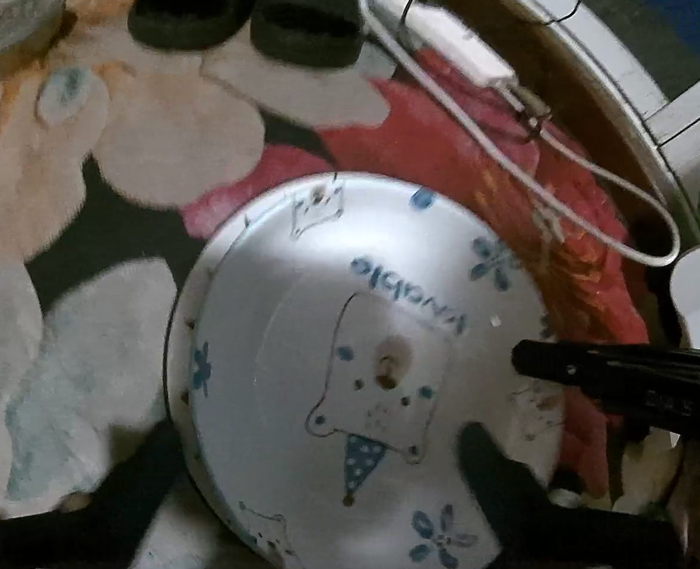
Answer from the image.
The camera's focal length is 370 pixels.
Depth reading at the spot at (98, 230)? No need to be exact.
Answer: 6 in.
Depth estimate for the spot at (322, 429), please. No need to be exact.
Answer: 6 in or so.
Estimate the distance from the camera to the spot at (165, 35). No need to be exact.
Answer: 8 in or so.
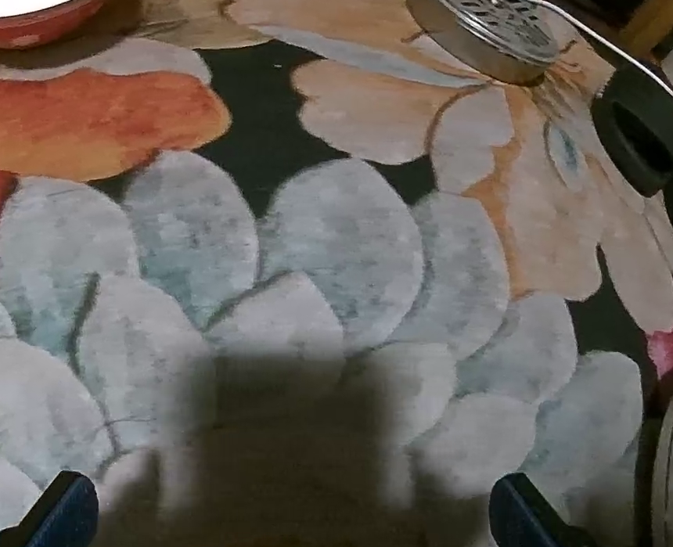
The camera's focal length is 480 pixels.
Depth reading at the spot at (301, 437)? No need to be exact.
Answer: 7 in.
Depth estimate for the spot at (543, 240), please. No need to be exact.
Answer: 11 in or so.
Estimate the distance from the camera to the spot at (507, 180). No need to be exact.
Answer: 12 in or so.
